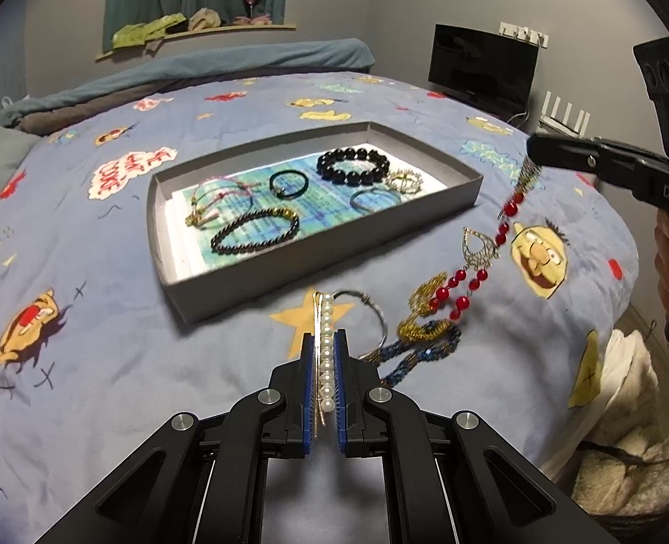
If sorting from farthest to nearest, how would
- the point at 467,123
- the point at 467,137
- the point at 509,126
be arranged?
the point at 509,126, the point at 467,123, the point at 467,137

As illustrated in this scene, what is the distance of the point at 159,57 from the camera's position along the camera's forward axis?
52.60 inches

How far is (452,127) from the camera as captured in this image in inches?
20.13

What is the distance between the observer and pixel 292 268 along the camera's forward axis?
17.6 centimetres

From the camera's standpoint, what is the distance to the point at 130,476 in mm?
39

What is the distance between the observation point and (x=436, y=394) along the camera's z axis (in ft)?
0.501

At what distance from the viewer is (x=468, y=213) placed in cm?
25.4

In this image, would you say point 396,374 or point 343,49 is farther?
point 343,49

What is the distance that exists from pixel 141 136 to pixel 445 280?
59.9 cm

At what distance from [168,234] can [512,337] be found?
296mm

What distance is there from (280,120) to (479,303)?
17.60 inches

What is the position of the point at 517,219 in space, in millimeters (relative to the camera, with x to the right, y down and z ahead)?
(203, -58, 260)

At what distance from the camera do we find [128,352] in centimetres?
13.6

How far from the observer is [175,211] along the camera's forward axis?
24.4 cm

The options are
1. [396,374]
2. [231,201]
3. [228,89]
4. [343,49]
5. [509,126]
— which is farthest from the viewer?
[343,49]

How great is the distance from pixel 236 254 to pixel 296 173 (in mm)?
140

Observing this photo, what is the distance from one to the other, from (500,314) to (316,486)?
176mm

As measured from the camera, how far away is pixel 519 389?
15.1 centimetres

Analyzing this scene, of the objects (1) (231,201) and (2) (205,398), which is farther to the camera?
(1) (231,201)

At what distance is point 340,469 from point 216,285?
12.1 cm

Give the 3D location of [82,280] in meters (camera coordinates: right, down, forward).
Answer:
(-0.222, 0.007, 0.175)

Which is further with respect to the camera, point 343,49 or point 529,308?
point 343,49

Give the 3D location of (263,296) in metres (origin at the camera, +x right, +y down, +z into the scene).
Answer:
(-0.045, 0.016, 0.176)
